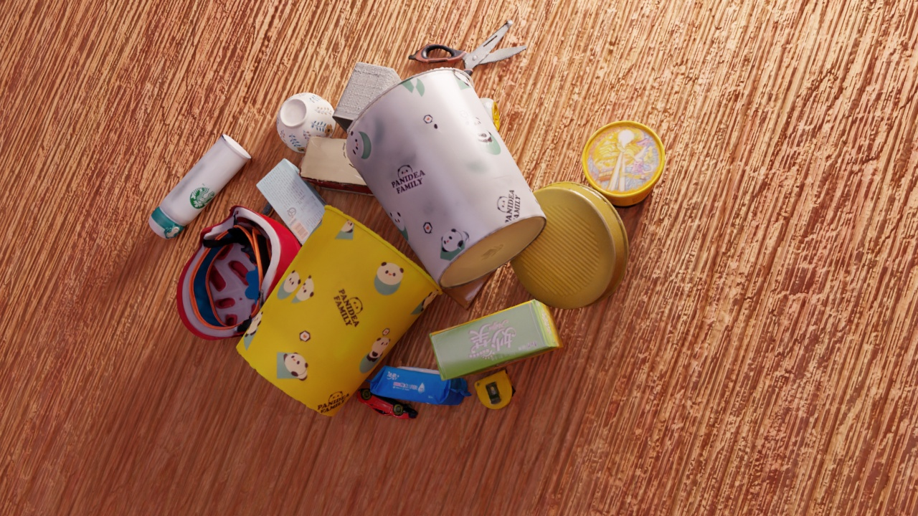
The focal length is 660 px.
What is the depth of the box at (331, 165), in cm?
114.9
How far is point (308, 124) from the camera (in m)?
1.191
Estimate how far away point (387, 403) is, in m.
1.067
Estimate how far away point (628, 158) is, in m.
0.960
